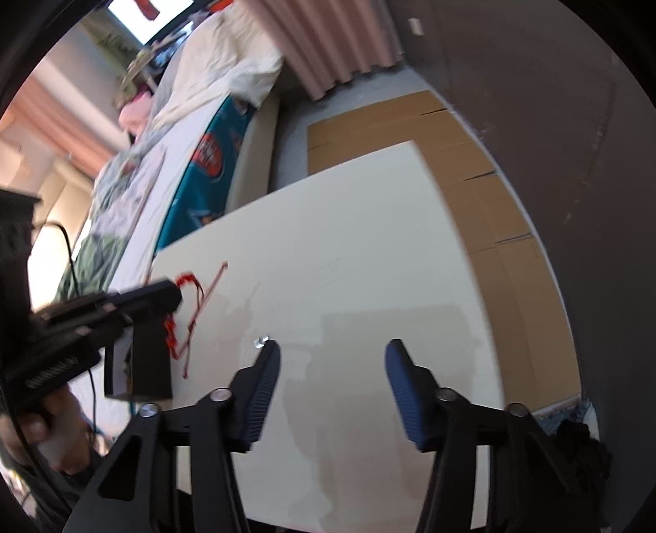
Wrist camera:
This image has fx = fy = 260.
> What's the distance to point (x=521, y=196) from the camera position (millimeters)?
approx. 579 mm
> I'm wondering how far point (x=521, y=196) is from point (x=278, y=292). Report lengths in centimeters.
approx. 74.9 cm
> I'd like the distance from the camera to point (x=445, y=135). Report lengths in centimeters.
approx. 82.1 cm
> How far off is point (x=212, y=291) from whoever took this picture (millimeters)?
approx. 278 mm
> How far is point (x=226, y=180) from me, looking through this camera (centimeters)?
approx. 68.8 cm
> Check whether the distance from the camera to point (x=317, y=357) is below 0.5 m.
yes
